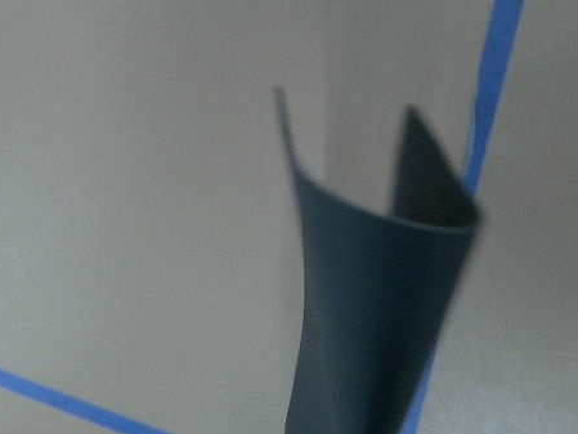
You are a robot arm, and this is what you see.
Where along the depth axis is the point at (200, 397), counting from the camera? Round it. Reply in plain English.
It's about 29 cm away.
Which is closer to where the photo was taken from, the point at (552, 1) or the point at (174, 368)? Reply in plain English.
Looks like the point at (552, 1).
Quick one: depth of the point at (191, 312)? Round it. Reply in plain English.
That's 29 cm.
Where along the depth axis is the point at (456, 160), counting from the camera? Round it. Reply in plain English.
23 cm, roughly.
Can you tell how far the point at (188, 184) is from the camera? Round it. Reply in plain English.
I'd say 27 cm.
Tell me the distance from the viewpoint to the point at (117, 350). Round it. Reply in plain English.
That's 30 cm.
